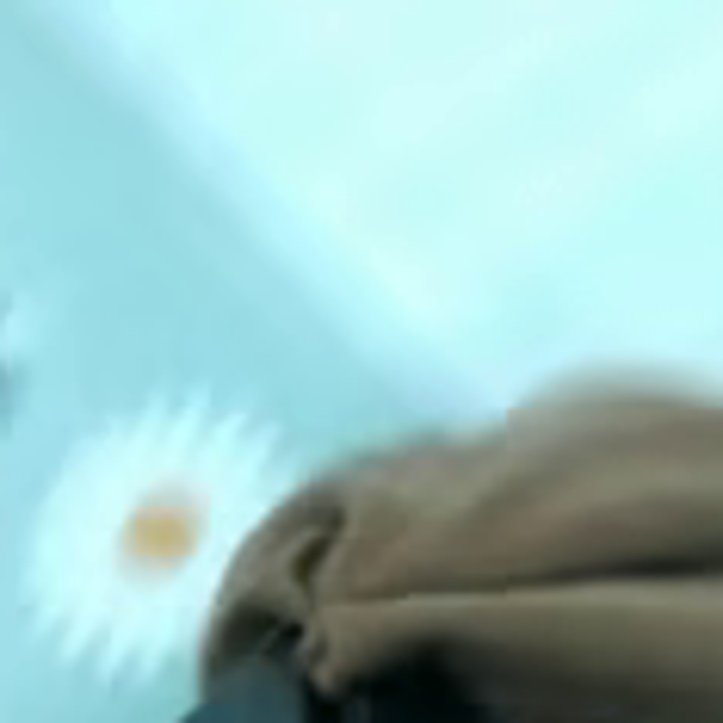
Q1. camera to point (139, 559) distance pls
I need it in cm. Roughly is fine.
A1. 60cm

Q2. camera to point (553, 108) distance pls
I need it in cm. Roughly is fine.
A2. 65cm

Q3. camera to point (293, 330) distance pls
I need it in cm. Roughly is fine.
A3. 63cm

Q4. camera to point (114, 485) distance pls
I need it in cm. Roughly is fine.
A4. 61cm

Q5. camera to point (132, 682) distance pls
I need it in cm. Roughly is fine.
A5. 57cm

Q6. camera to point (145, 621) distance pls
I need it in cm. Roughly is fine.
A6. 58cm

